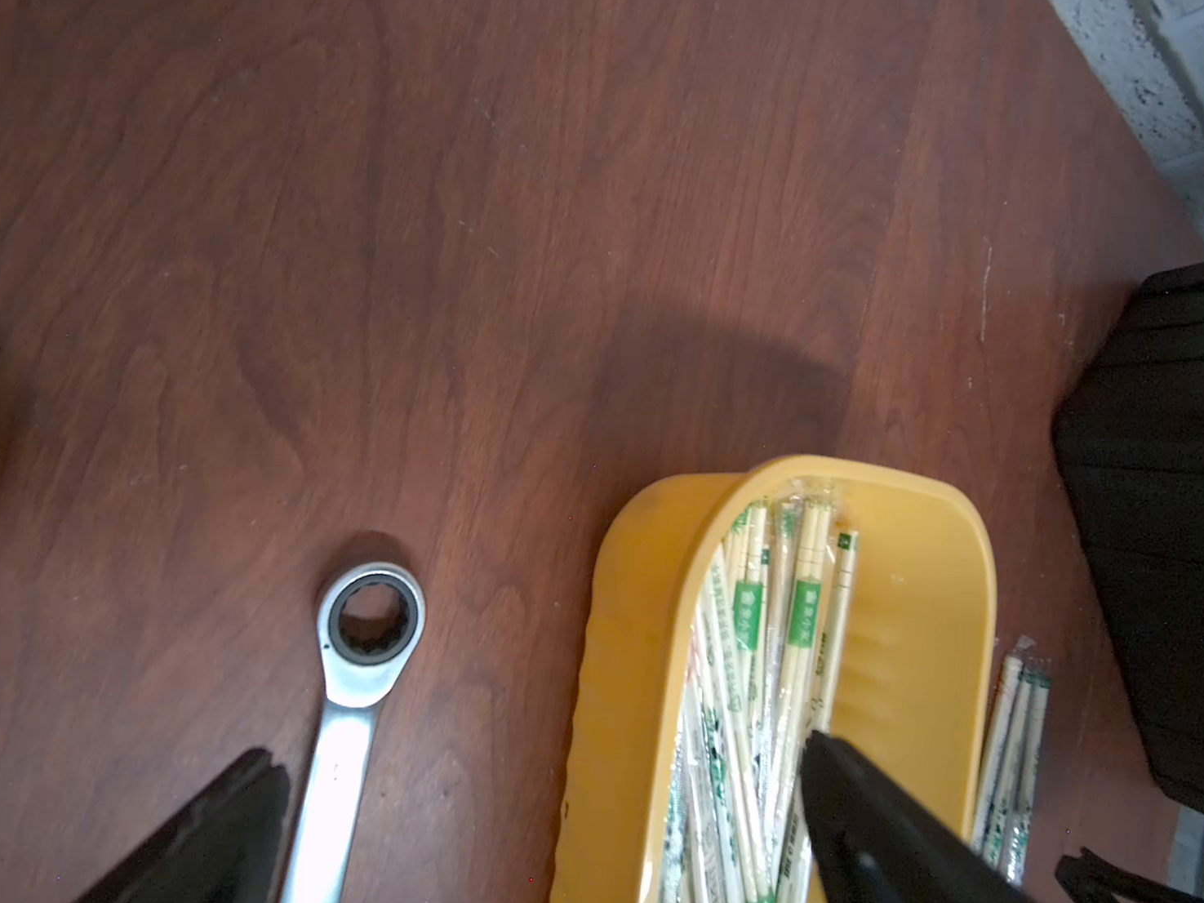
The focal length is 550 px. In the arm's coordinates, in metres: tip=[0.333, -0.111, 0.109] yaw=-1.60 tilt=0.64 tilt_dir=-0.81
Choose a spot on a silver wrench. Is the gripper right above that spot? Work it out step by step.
Silver wrench: pixel (358, 670)
Spot straight below the gripper: (428, 607)
Offset right in the image ≈ -0.021 m
Offset up in the image ≈ -0.015 m
Image right, in the arm's axes = (cos(yaw), sin(yaw)) = (cos(-1.60), sin(-1.60)) = (-0.029, -1.000)
Image up, in the arm's axes = (-sin(yaw), cos(yaw)) = (1.000, -0.029)
Move = offset right · image right + offset up · image up = -0.021 · (-0.029, -1.000) + (-0.015) · (1.000, -0.029) = (-0.014, 0.021) m
Target = tip + move = (0.333, -0.111) + (-0.014, 0.021) = (0.319, -0.090) m
Distance to move = √((-0.014)² + 0.021²) = 0.025 m
Lined up (within 0.02 m)? 0.025 ≥ 0.02, so no
